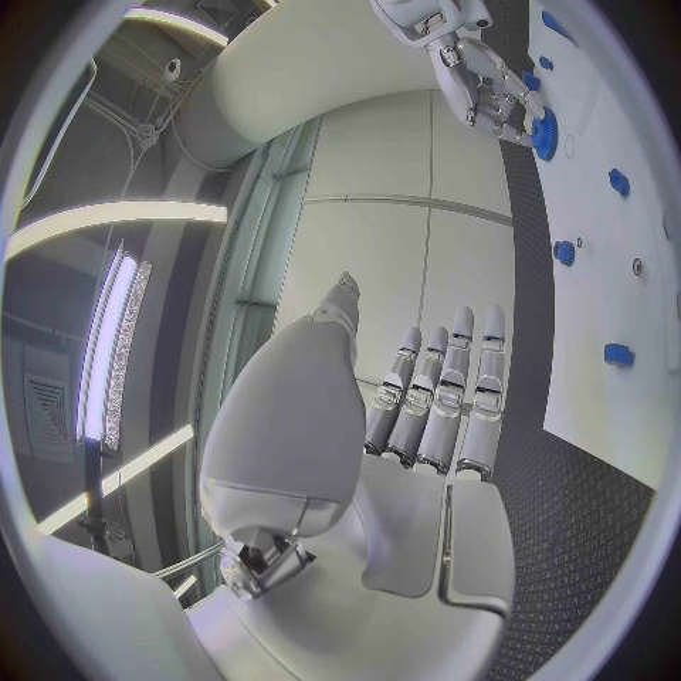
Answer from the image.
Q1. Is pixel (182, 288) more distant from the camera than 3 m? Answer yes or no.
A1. no

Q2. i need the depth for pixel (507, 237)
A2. I'd say 0.73 m.

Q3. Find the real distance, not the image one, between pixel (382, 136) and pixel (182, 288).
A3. 2.02 m or so.

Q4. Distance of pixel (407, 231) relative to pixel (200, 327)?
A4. Around 1.74 m.

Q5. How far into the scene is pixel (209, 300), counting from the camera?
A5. Close to 1.47 m.

